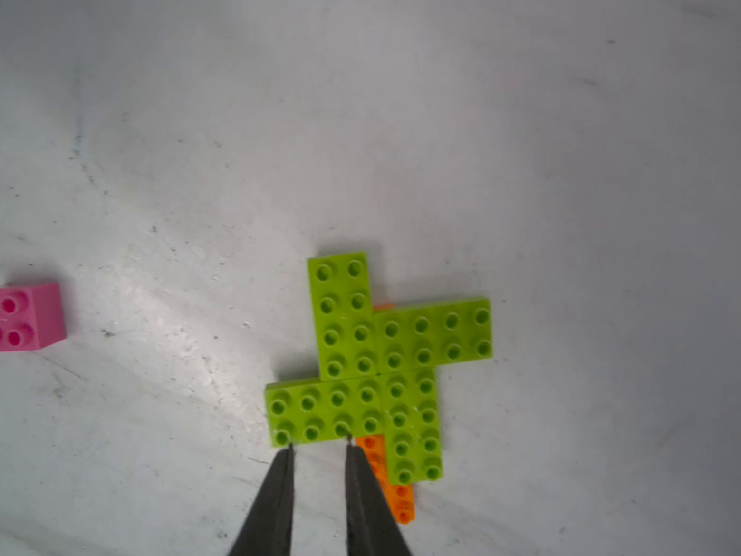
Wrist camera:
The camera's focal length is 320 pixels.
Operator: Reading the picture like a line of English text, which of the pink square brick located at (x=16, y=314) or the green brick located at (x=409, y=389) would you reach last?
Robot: the green brick
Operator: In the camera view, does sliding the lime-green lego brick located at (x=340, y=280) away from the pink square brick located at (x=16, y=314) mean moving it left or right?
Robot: right
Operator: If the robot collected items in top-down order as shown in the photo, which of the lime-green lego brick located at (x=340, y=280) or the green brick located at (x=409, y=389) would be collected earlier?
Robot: the lime-green lego brick
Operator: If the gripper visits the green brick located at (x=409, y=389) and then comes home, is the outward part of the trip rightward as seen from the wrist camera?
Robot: yes
